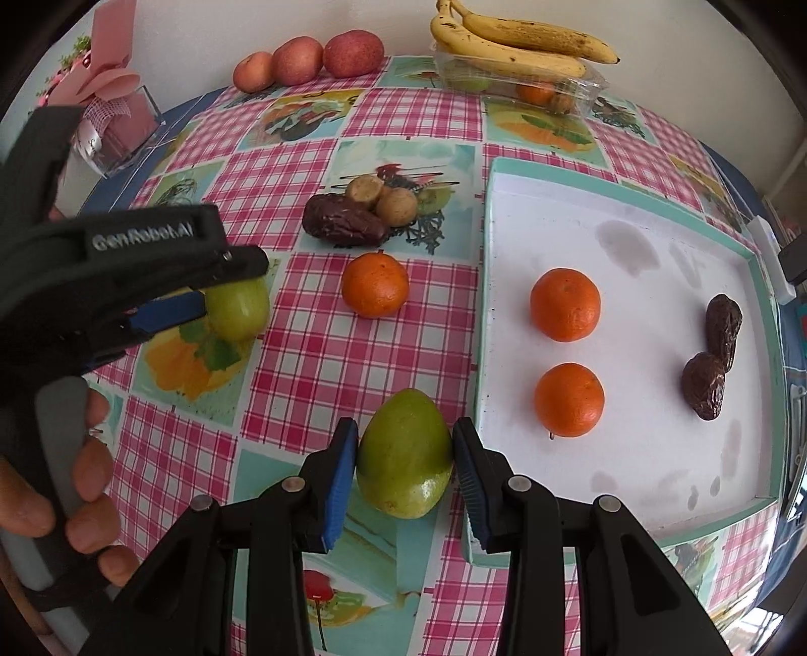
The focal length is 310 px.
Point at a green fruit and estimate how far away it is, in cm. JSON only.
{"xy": [404, 447], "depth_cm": 10.7}
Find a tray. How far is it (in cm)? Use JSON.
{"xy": [656, 322], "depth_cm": 15.7}
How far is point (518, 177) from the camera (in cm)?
18.0
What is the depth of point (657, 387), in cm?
14.5
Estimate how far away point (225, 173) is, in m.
0.23
